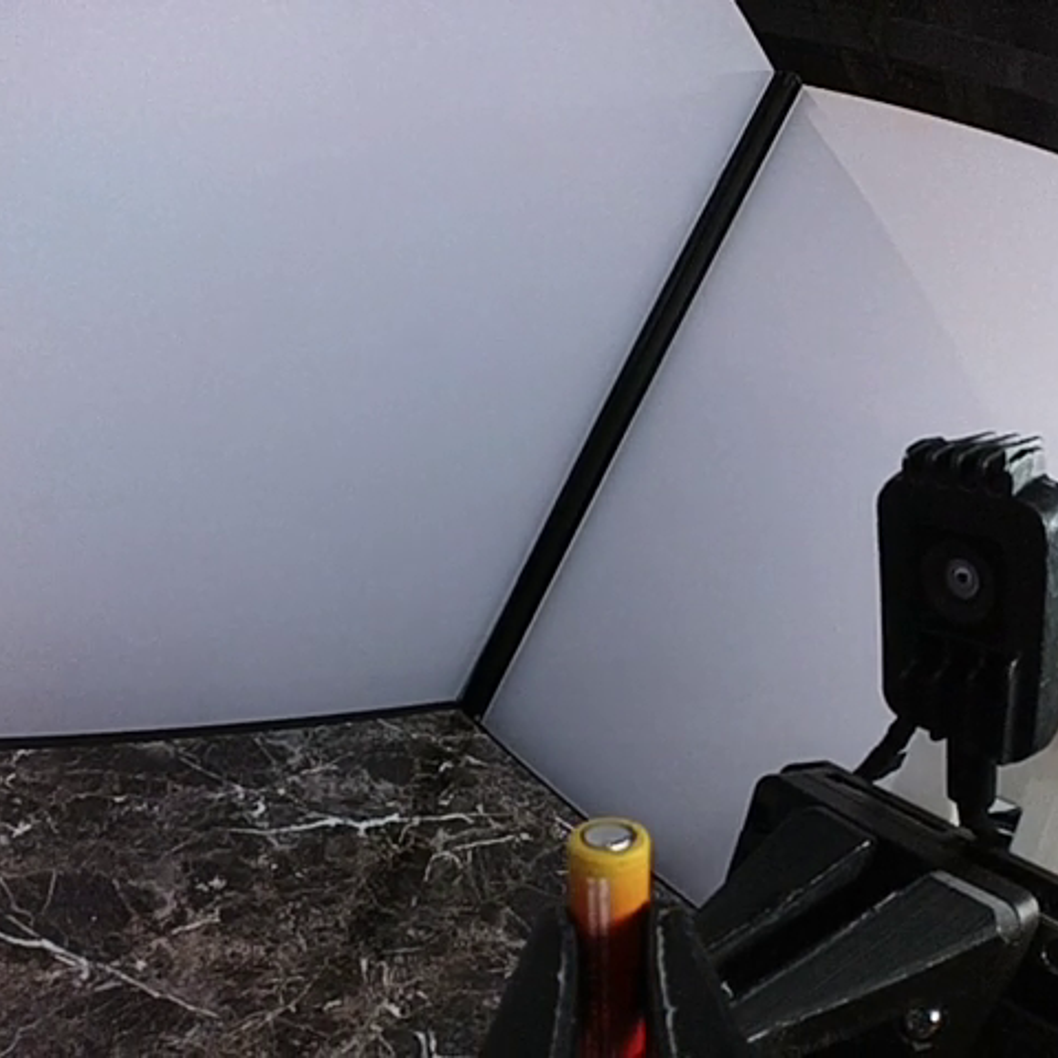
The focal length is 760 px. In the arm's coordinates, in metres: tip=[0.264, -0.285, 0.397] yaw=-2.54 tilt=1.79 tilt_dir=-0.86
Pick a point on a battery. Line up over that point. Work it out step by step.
Battery: pixel (607, 849)
Spot straight below the gripper: (614, 932)
Offset right in the picture ≈ -0.008 m
Offset up in the picture ≈ -0.004 m
Picture right, in the arm's axes = (cos(yaw), sin(yaw)) = (cos(-2.54), sin(-2.54)) = (-0.824, -0.566)
Picture up, in the arm's axes = (-sin(yaw), cos(yaw)) = (0.566, -0.824)
Move = offset right × picture right + offset up × picture up = -0.008 × (-0.824, -0.566) + (-0.004) × (0.566, -0.824) = (0.004, 0.008) m
New position = tip + move = (0.264, -0.285) + (0.004, 0.008) = (0.268, -0.277) m
Distance to move = √(0.004² + 0.008²) = 0.009 m
Lined up already (within 0.02 m)? 0.009 < 0.02, so yes
